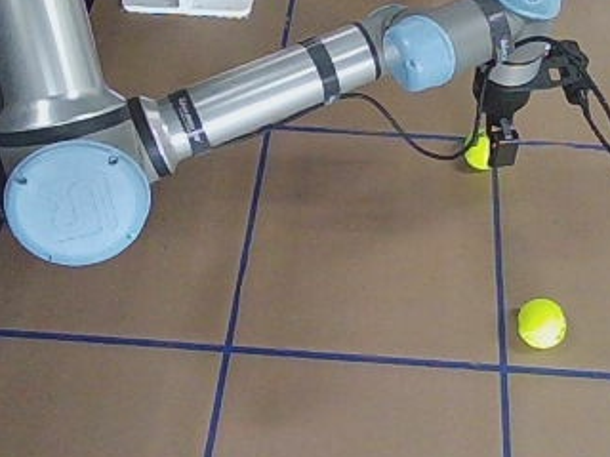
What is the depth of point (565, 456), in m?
0.94
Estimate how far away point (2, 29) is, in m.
0.58
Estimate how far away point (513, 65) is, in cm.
80.2
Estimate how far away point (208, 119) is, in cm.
78.0
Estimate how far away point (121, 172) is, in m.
0.60
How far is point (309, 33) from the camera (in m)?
1.39
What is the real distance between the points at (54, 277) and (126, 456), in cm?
30.7
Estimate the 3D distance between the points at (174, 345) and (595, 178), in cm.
73.1
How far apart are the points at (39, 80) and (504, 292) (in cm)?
73.7
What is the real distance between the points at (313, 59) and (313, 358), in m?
0.45
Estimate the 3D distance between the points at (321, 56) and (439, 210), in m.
0.43
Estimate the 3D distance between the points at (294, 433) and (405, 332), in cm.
21.0
